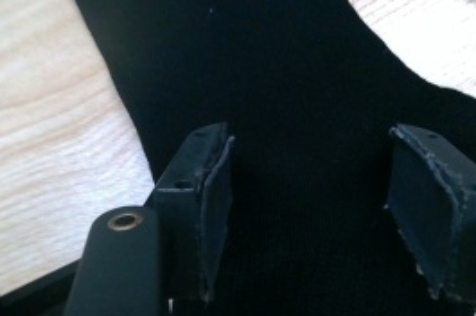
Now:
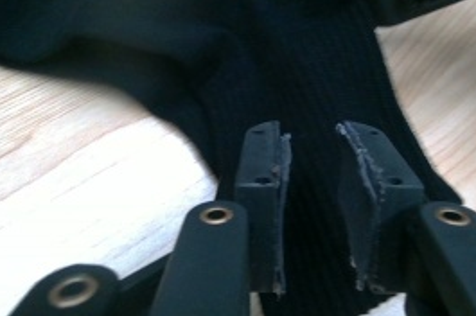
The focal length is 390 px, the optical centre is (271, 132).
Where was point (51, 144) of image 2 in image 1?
out of view
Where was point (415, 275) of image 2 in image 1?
on the gripper
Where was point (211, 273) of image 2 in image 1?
on the gripper
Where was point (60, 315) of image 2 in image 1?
on the gripper
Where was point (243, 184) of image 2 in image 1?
on the gripper
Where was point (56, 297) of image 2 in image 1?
on the gripper
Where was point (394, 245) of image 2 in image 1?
on the gripper
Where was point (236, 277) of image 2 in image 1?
on the gripper
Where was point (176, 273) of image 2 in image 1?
on the gripper
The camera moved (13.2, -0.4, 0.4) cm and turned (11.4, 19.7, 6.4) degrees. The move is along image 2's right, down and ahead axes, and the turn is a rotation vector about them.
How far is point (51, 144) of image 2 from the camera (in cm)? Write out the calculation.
Same point in image 1: out of view, so can't triangulate
Estimated depth ~ 13.9 cm
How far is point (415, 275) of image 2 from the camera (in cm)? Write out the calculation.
Same point in image 1: it moves with the camera, so can't triangulate
Estimated depth ~ 7.2 cm
